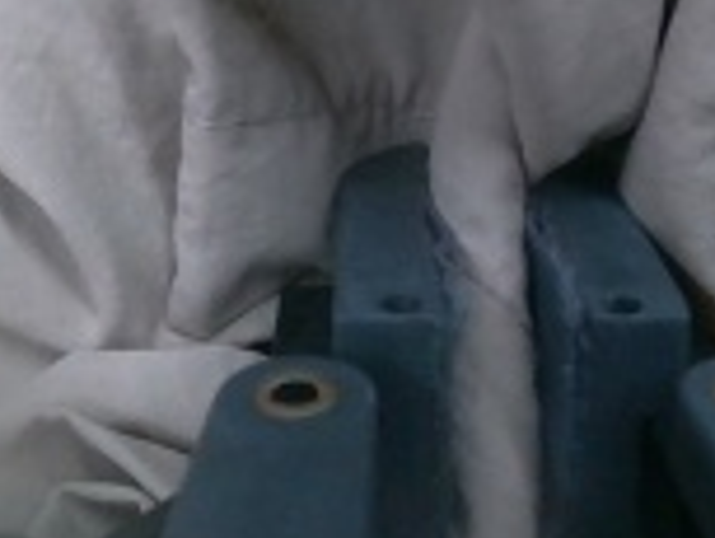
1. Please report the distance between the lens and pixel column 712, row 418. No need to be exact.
7 centimetres
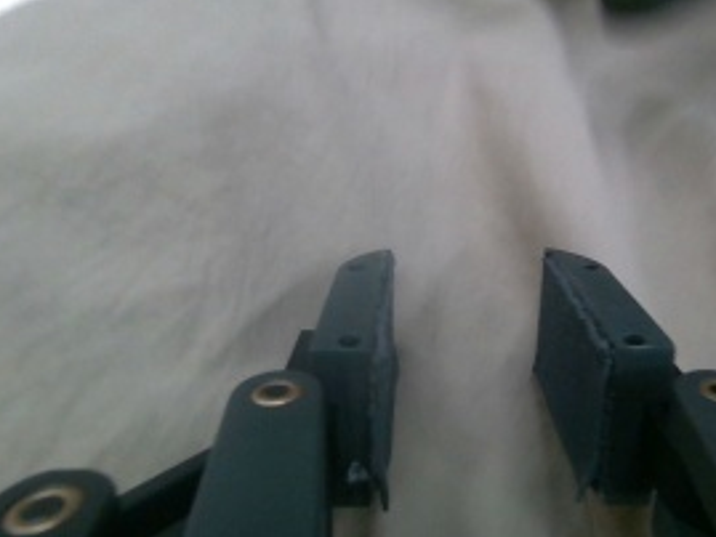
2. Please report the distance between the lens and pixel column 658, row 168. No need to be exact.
15 centimetres
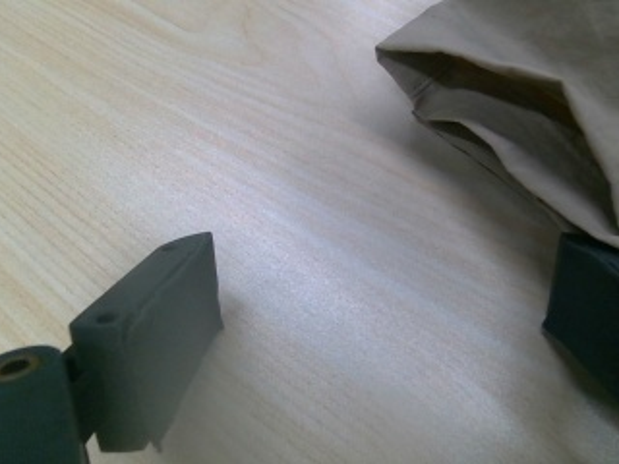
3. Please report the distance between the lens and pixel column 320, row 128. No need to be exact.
13 centimetres
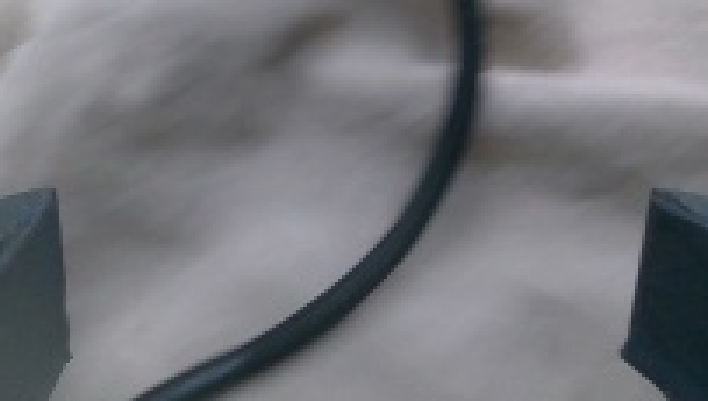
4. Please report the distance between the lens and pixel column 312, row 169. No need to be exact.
14 centimetres
